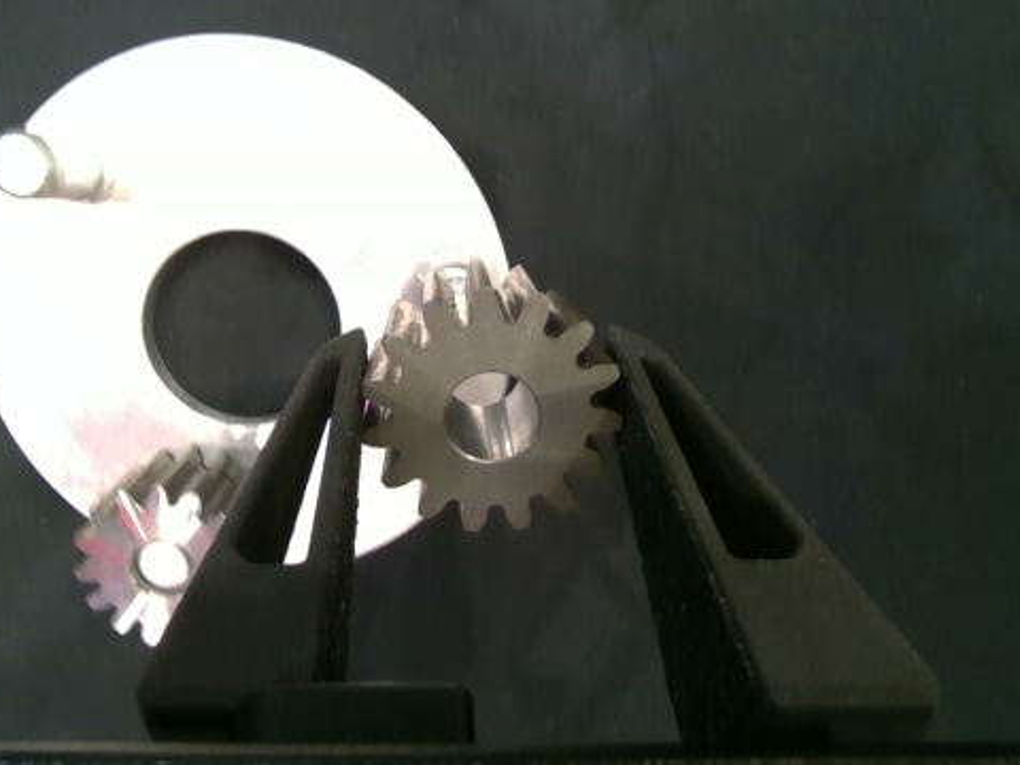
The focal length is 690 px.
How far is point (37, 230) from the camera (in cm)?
16.9
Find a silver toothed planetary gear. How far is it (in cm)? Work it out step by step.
Pixel: (491, 368)
Edge pixels: (448, 505), (537, 289)
Size in pixels = sqrt((537 - 448)^2 + (505 - 289)^2) = 234 px
Physical size ≈ 3.7 cm
Depth = focal length * physical size / size in pixels = 690 * 3.7 / 234 = 10.9 cm
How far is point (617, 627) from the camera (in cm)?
20.5
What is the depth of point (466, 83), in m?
0.16
